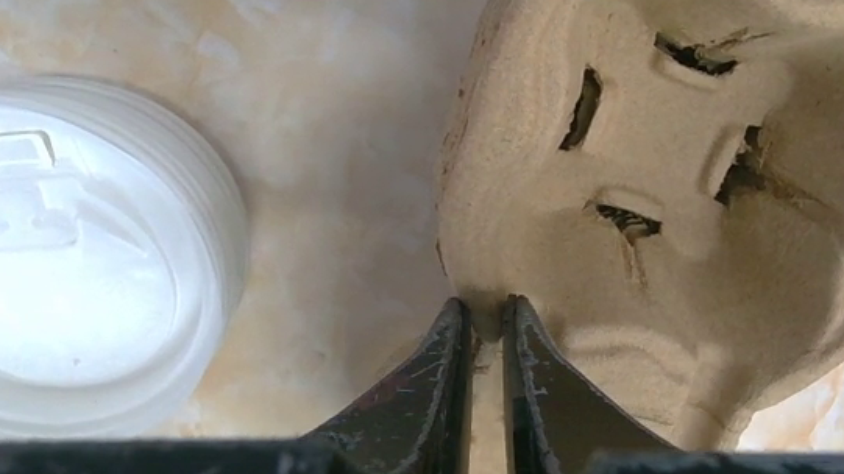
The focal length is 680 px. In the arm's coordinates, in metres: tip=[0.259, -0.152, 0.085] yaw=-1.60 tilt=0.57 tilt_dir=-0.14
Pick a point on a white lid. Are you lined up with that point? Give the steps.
White lid: at (47, 220)
Going straight down, the gripper lands at: (479, 216)
Gap right in the picture ≈ -0.107 m
Gap up in the picture ≈ 0.014 m
Picture right, in the arm's axes = (cos(yaw), sin(yaw)) = (cos(-1.60), sin(-1.60)) = (-0.029, -1.000)
Picture up, in the arm's axes = (-sin(yaw), cos(yaw)) = (1.000, -0.029)
Move = gap right * picture right + gap up * picture up = -0.107 * (-0.029, -1.000) + 0.014 * (1.000, -0.029) = (0.017, 0.107) m
New position = tip + move = (0.259, -0.152) + (0.017, 0.107) = (0.276, -0.045) m
Distance to move = sqrt(0.017^2 + 0.107^2) = 0.108 m
Lined up (within 0.02 m)? 0.108 >= 0.02, so no
